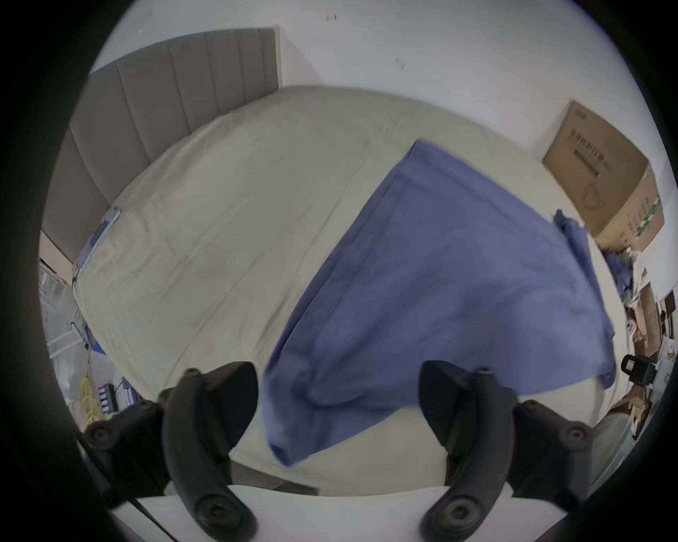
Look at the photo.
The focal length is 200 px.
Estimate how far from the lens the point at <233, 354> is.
About 5.5 in.
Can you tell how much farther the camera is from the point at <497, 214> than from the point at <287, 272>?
About 3.0 in.
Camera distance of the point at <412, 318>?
About 6.4 in.
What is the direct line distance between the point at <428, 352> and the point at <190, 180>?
About 16.3 in.
